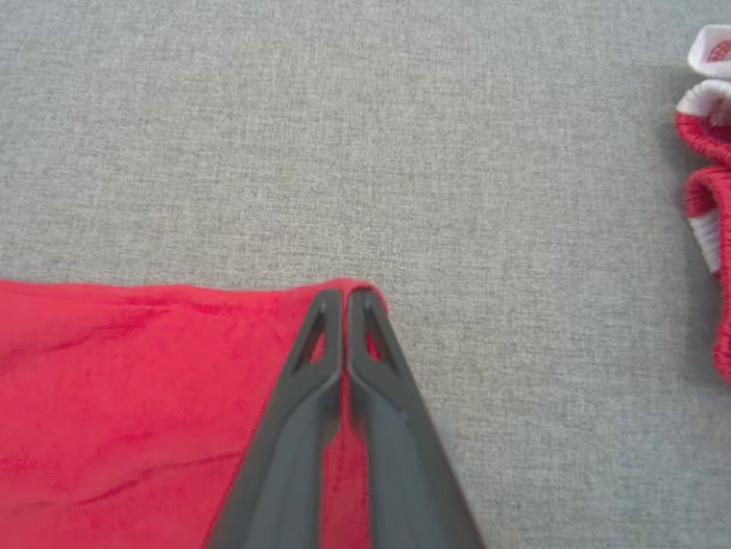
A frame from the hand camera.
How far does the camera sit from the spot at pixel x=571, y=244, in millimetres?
168 mm from the camera.

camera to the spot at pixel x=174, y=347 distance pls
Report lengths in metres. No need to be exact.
0.14 m.

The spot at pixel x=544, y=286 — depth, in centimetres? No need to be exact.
The spot at pixel x=544, y=286 sits about 16 cm away.

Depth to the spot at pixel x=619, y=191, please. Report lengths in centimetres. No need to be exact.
Depth: 18 cm.

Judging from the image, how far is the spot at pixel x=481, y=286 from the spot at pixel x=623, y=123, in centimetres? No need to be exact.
9 cm or so.

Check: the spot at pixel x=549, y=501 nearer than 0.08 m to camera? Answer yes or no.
no

